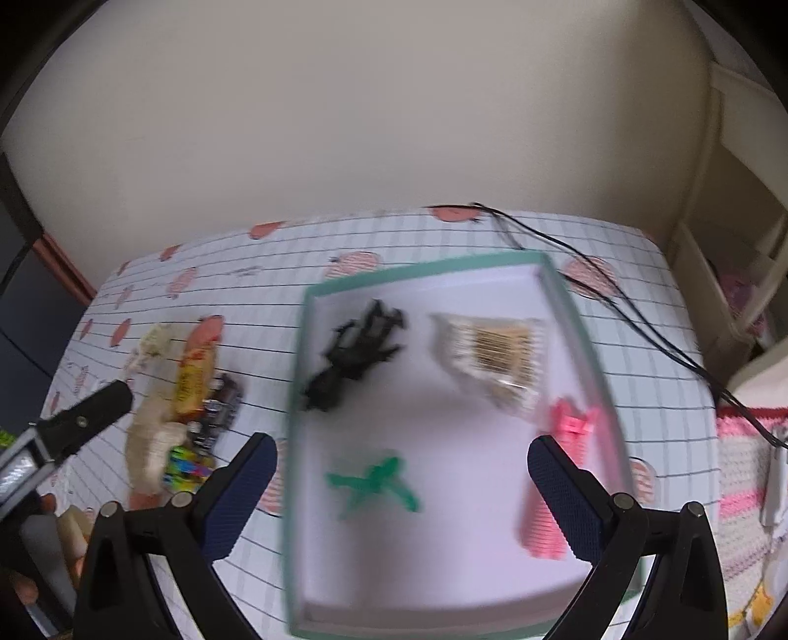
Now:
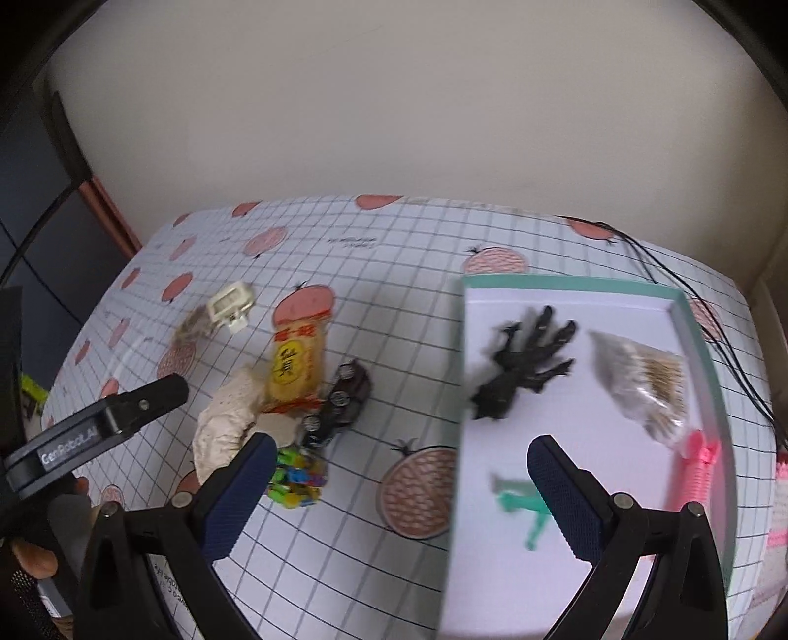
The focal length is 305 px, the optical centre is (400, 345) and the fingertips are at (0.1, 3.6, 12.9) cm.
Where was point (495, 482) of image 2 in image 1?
[330, 464]
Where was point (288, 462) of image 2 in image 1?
[182, 457]
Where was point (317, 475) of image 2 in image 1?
[205, 467]
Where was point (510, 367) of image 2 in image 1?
[336, 362]
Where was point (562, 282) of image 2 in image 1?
[404, 272]
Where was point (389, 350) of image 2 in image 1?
[259, 361]
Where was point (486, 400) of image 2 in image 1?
[314, 393]
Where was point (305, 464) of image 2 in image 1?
[196, 459]
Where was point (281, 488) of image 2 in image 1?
[179, 478]
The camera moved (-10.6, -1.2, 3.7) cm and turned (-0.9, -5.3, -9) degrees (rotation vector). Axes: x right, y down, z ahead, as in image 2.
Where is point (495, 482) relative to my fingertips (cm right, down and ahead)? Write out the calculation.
Same point in image 1: (330, 464)
Lens distortion: too large to triangulate
Depth by eye ≈ 17.7 cm
Right of the camera ≈ 6.2 cm
Down from the camera ≈ 8.9 cm
From the fingertips = (right, down, depth) − fingertips = (6.2, 8.9, 17.7) − (0.1, 3.6, 12.9) = (6.1, 5.3, 4.8) cm
Between the fingers? no
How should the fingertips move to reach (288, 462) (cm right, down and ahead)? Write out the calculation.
Same point in image 1: (182, 457)
Lens distortion: too large to triangulate
Depth by eye ≈ 17.0 cm
Right of the camera ≈ -6.9 cm
Down from the camera ≈ 7.2 cm
From the fingertips = (right, down, depth) − fingertips = (-6.9, 7.2, 17.0) − (0.1, 3.6, 12.9) = (-7.0, 3.6, 4.1) cm
Between the fingers? no
